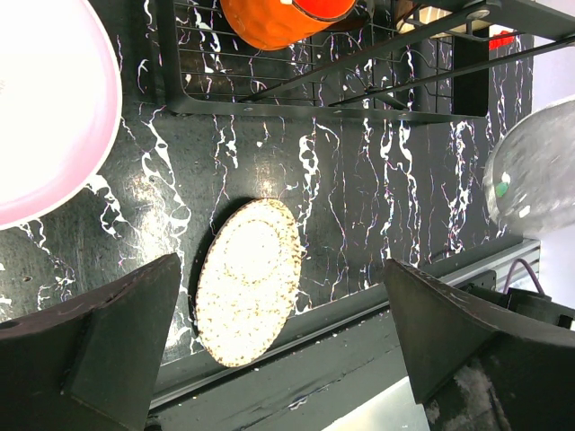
in this photo, which way does the orange cup at column 270, row 24 have to slide to end up at the pink plate at column 60, row 85: right or left?

left

Would moving the gripper ahead by 14 cm leave its fingertips short of the orange cup at column 270, row 24? Answer yes or no.

Yes

